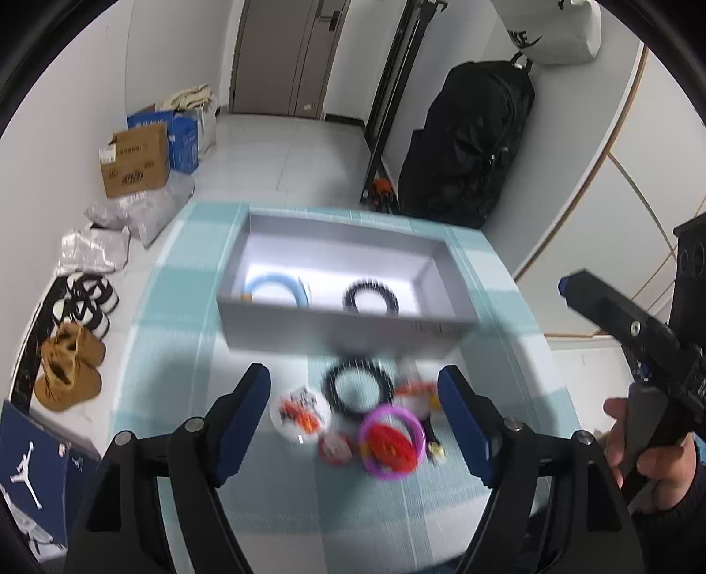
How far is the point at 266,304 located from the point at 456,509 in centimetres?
19.8

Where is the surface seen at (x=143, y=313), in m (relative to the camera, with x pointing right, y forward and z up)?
(-0.182, 0.185, -0.011)

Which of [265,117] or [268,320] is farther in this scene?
[265,117]

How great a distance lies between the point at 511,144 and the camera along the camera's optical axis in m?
0.396

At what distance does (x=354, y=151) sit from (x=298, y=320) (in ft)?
5.891

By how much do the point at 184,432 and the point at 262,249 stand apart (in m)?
0.196

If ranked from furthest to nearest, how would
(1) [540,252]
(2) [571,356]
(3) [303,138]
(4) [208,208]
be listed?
1. (3) [303,138]
2. (2) [571,356]
3. (1) [540,252]
4. (4) [208,208]

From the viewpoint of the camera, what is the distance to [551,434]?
0.196 m

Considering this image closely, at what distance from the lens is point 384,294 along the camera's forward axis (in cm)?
26.2

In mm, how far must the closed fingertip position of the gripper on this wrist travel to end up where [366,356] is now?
80

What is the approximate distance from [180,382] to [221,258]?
5.23 inches

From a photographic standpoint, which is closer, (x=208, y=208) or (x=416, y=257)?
(x=416, y=257)

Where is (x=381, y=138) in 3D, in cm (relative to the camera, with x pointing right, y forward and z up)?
(11.8, 94.1, 64.4)

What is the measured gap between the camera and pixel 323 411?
0.582 feet

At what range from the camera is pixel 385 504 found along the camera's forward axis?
0.473ft

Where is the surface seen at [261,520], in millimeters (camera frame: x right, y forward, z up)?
(-56, 121, -136)

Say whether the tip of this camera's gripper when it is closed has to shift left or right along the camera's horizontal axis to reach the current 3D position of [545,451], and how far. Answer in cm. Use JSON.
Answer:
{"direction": "right", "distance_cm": 5.7}

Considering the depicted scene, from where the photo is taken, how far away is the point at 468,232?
0.396m

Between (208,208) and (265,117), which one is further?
(265,117)

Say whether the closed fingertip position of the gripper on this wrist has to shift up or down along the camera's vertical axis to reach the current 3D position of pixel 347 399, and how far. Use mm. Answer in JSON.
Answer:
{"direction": "down", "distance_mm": 38}

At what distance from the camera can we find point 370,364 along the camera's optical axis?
20.9 centimetres

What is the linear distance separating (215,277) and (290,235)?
0.082m

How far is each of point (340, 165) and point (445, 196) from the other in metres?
1.111

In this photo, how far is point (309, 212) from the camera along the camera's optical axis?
330 mm

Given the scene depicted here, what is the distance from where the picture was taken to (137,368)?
15.6 centimetres

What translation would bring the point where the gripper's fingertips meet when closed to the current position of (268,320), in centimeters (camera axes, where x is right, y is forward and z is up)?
(-5.2, 3.4, 2.3)

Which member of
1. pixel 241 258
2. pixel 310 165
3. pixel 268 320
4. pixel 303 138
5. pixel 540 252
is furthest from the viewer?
pixel 303 138
